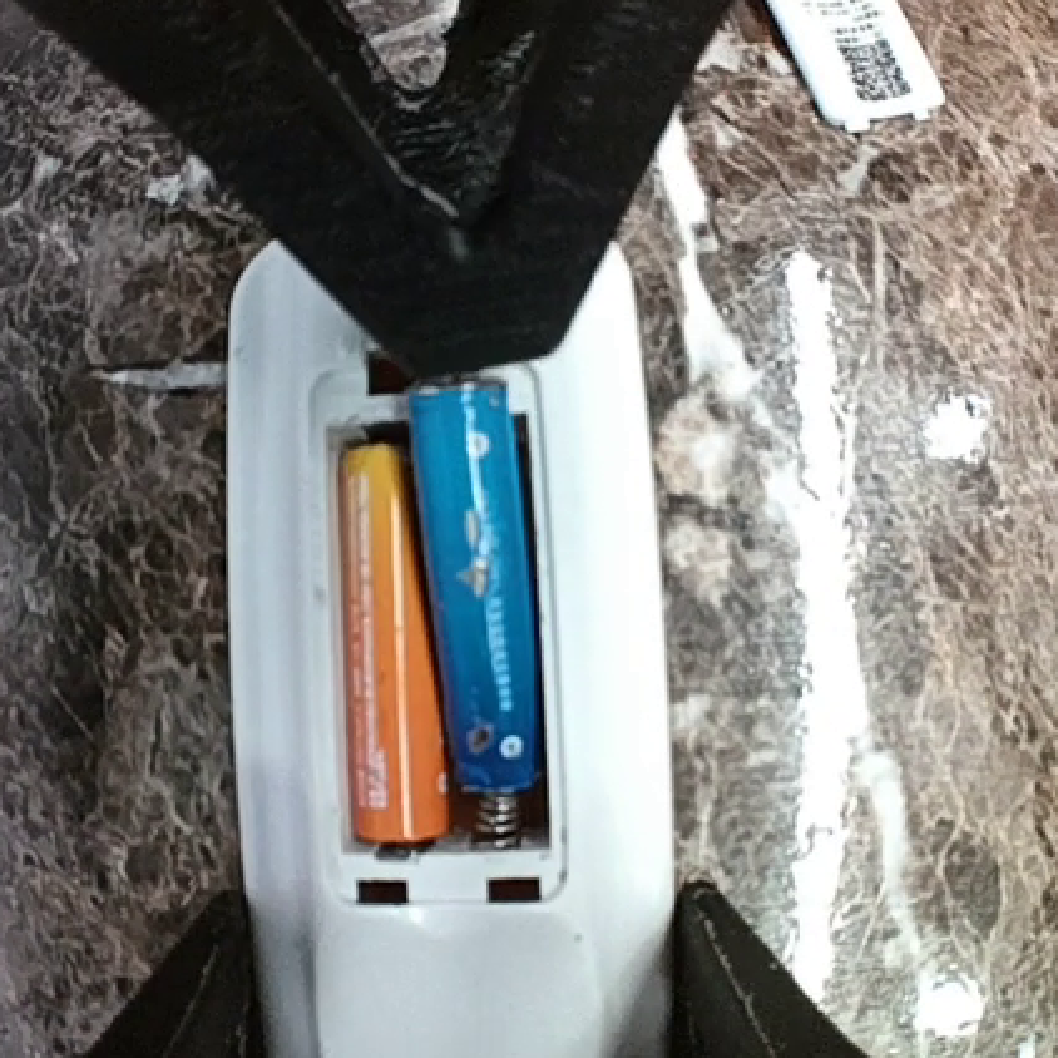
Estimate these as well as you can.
Looking through the camera, the small blue battery seen at (465, 439) is about 86 millimeters away.
Tip to tip, the little orange cylindrical battery seen at (394, 695) measures about 42 millimeters.
The 3D distance between the little orange cylindrical battery seen at (394, 695) and the small blue battery seen at (465, 439) comes to 27 millimeters.
